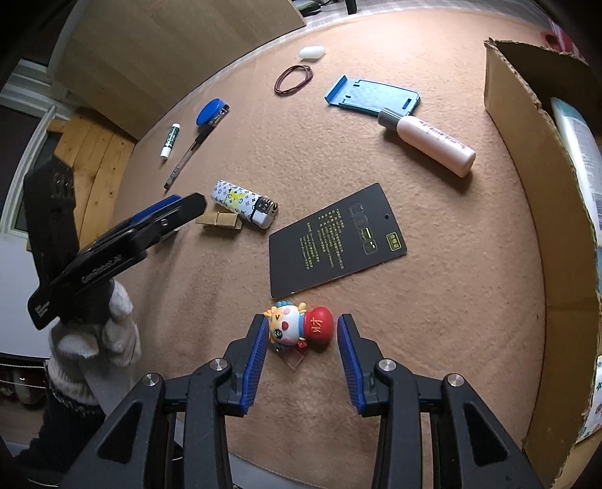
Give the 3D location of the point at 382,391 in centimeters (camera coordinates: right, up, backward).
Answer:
(2.6, -4.2, -6.3)

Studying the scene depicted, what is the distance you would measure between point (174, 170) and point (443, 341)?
1.167 feet

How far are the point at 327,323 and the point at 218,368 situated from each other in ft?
0.253

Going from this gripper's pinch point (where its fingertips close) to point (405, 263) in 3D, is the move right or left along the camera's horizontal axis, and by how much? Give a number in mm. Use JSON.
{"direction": "right", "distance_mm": 60}

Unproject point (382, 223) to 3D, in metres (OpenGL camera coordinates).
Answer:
(0.050, 0.023, -0.138)

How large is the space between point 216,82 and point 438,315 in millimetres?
455

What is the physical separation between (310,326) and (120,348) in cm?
16.9

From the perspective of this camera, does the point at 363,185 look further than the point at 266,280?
No

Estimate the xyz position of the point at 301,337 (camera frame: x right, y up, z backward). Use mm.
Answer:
(0, -48, -141)

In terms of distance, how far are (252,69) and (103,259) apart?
0.325 meters

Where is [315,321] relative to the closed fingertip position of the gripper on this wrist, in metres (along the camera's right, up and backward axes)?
(0.007, 0.000, -0.007)

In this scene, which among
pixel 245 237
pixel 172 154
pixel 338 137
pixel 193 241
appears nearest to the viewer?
pixel 338 137

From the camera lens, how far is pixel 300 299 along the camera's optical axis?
0.159 meters

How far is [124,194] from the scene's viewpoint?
43.4 centimetres

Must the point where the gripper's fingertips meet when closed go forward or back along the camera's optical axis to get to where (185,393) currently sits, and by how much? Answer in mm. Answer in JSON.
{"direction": "back", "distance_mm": 64}

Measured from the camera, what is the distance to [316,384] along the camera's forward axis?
0.465 feet

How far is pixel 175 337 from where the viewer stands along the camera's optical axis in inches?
8.92

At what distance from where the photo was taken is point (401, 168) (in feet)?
0.448

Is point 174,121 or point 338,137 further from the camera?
point 174,121

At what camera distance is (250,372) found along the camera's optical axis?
0.252 ft

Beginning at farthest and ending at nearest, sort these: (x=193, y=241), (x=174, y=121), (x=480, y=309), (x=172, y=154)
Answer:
(x=174, y=121), (x=172, y=154), (x=193, y=241), (x=480, y=309)

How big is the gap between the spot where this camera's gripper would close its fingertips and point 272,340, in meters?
0.033

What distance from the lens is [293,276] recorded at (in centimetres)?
16.3

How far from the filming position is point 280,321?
0.143 metres

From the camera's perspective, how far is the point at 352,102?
157mm

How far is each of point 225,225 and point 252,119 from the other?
130 millimetres

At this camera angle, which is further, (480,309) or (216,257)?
(216,257)
